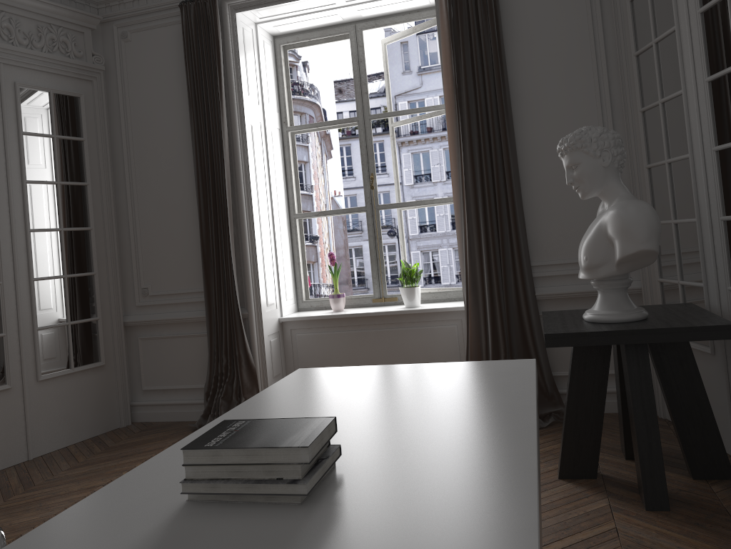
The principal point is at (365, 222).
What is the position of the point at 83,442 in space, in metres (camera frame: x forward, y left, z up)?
(4.43, 1.98, -1.54)

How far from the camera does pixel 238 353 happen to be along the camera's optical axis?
4501 mm

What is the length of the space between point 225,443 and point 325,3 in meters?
4.11

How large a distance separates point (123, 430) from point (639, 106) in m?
4.16

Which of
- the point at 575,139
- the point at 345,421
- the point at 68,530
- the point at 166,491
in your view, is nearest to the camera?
the point at 68,530

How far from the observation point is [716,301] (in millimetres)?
3102

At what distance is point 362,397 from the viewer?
6.26ft

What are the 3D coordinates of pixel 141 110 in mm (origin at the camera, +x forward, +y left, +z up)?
(4901, 1738, 875)

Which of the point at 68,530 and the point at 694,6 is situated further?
the point at 694,6

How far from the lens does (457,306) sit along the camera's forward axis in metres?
4.58

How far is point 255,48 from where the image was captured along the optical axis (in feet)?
16.4

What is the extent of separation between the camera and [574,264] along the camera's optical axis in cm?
408

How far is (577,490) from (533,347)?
1196 millimetres

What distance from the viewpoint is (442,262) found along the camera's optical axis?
7856 millimetres

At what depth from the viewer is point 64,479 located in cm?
369

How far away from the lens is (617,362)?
3103 mm

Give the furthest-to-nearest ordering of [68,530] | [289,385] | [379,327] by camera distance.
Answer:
[379,327] → [289,385] → [68,530]

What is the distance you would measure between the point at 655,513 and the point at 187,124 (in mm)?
3891

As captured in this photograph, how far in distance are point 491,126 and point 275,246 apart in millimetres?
1948

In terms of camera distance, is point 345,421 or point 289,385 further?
point 289,385

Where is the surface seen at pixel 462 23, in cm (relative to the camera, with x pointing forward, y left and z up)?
(413, -63, 131)

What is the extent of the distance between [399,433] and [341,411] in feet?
0.96
